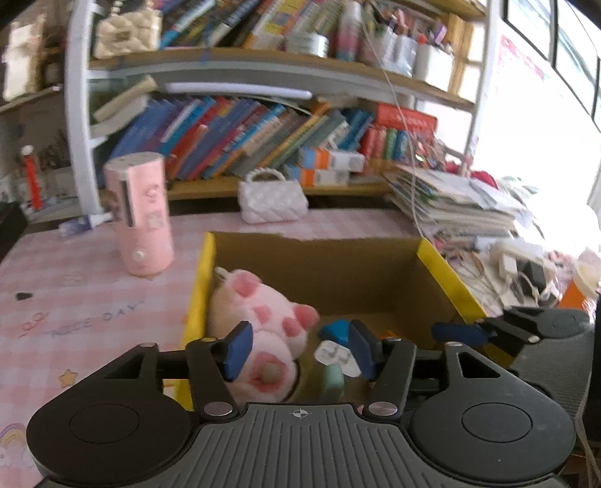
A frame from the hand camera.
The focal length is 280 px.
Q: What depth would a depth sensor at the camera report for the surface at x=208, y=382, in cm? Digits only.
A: 7.0
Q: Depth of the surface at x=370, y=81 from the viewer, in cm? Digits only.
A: 57.3
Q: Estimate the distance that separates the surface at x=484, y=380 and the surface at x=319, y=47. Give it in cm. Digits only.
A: 57.9
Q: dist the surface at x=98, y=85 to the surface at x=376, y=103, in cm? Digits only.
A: 70.9
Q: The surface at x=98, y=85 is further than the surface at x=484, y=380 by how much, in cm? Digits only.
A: 36.5
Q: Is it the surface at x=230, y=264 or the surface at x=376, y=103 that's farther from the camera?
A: surface at x=376, y=103
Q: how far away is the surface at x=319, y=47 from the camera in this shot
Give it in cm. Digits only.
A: 43.1
